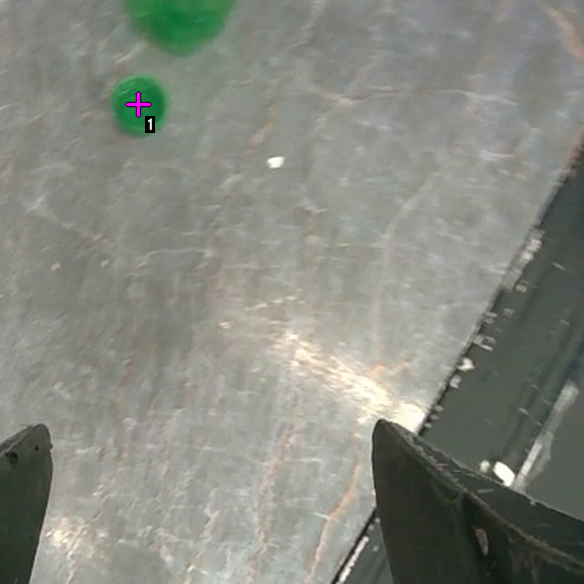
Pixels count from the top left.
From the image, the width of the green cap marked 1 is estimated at 3.0 cm.
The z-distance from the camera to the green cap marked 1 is 34.2 cm.
